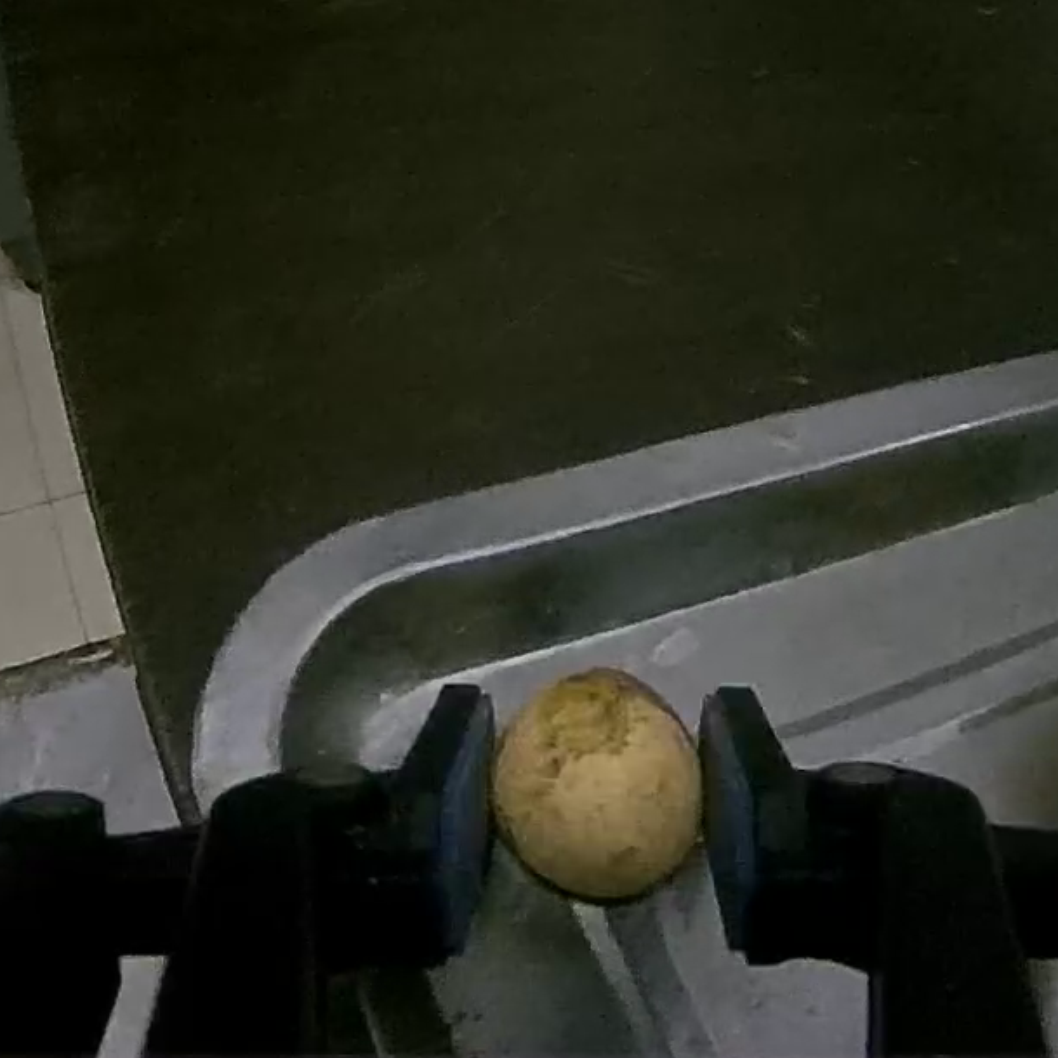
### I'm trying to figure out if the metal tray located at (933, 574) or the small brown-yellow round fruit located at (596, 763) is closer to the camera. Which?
Pretty sure it's the small brown-yellow round fruit.

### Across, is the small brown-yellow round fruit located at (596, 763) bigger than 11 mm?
yep

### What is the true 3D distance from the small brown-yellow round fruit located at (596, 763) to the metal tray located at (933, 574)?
I get 3.4 in.

